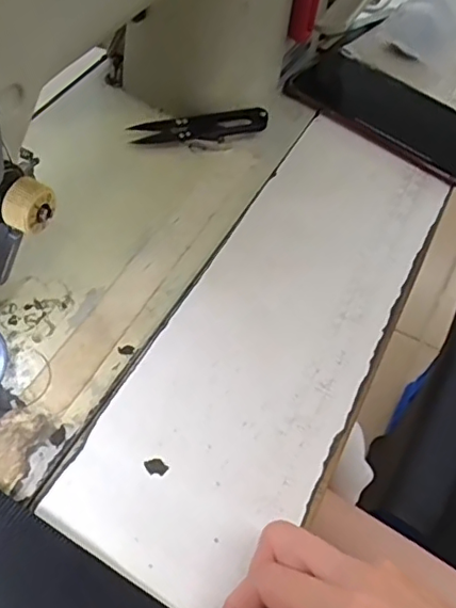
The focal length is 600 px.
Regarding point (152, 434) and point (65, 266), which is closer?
point (152, 434)

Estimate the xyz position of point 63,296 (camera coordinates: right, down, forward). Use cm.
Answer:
(-9.8, -0.5, 35.2)

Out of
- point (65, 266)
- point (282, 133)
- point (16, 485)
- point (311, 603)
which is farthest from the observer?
point (282, 133)

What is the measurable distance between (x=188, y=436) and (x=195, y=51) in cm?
25.4

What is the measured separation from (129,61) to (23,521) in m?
0.336

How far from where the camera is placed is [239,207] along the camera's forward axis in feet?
1.340

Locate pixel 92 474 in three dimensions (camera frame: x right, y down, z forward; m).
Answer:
(-0.067, 0.084, 0.294)

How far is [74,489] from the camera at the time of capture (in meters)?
0.288

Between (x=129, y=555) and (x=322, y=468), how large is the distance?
4.12 inches

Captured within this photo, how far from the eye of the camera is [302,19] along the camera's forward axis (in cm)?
42.5

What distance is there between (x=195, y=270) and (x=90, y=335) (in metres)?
0.078

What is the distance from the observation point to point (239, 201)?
412mm

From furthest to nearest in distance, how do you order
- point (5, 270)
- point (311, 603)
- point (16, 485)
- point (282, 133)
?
point (282, 133)
point (5, 270)
point (16, 485)
point (311, 603)

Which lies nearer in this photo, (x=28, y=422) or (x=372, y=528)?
(x=28, y=422)

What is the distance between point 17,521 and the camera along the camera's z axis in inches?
10.37

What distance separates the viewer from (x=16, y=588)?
0.821ft

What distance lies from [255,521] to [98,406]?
9.8cm

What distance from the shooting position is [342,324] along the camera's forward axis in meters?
0.365

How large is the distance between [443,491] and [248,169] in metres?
0.544

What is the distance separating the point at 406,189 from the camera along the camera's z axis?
437 mm

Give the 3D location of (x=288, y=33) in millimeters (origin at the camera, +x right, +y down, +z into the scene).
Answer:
(42, -192, 434)

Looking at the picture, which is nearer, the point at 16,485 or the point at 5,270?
the point at 16,485

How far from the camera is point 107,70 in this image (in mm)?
478
